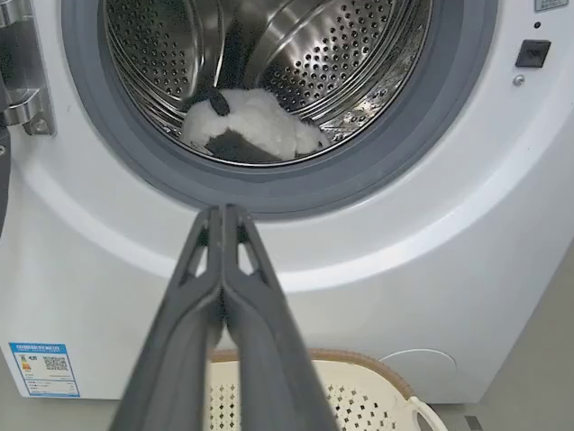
What is the direct line distance between point [329, 215] and point [73, 178] (cm)?
25.0 centimetres.
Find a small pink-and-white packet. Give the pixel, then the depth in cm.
Not in the image.
At which pixel can you see the plush, and how far away, in cm?
[246, 134], 51.1 centimetres
